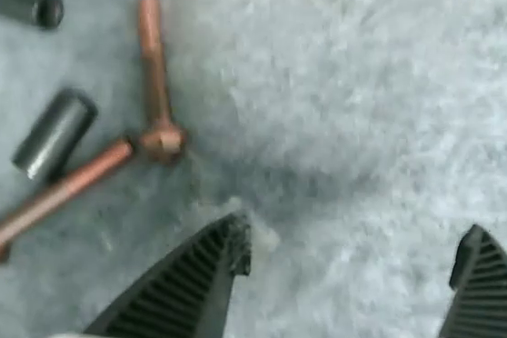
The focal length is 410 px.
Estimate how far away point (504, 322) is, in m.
0.082
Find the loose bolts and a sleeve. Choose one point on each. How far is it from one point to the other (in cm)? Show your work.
Loose bolts: at (153, 63), depth ≈ 17.7 cm
Sleeve: at (55, 134), depth ≈ 16.9 cm
Gap across the image ≈ 4.8 cm
Depth gap = 17.7 - 16.9 = 0.8 cm
Straight-line distance = sqrt(gap across the image^2 + depth gap^2) = sqrt(4.8^2 + 0.8^2) = 4.9 cm
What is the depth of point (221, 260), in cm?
10.6
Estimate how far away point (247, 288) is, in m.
0.160
